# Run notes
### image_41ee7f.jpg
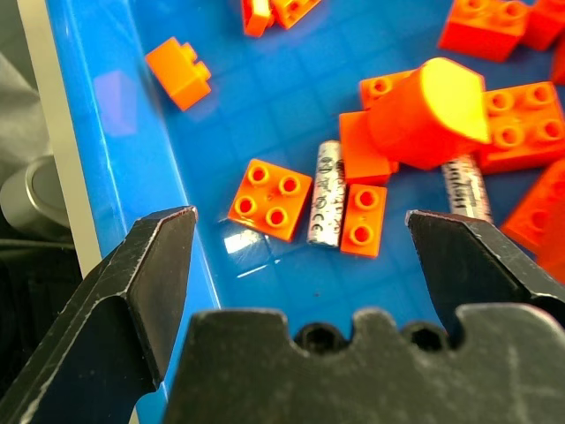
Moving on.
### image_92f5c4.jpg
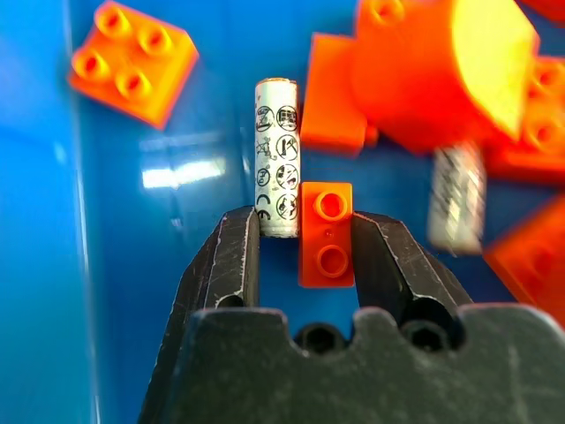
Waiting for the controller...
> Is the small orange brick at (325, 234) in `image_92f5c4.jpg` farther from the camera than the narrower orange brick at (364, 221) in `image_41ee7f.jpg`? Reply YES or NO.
NO
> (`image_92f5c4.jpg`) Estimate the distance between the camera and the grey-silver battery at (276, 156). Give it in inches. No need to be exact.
4
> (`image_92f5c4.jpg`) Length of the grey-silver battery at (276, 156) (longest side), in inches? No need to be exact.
2
